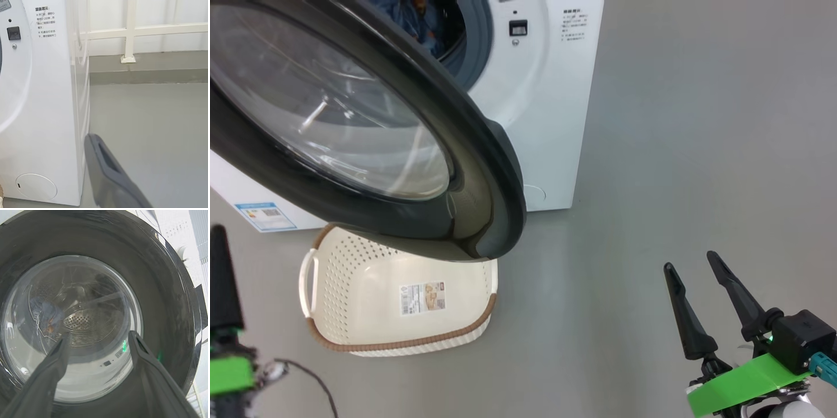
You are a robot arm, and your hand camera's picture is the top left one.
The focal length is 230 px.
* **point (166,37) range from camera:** 50 in
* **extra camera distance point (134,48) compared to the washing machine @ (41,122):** 34 in
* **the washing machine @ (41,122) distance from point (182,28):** 37 in
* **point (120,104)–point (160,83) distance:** 11 in
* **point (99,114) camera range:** 37 in
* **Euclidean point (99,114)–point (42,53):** 23 in
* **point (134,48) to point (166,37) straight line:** 6 in
